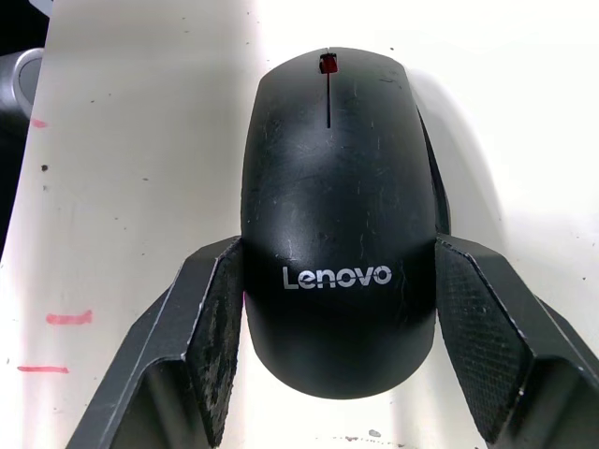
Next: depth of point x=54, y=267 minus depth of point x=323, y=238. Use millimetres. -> By about 79 mm.
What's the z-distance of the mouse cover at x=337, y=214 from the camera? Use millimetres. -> 90 mm from the camera.
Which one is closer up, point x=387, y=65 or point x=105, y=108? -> Point x=387, y=65 is closest.
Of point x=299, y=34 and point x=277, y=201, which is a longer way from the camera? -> Point x=299, y=34 is the farther one.
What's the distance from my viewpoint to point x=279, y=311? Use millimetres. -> 89 mm or so.
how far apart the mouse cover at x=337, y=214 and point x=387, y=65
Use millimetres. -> Close to 61 mm.
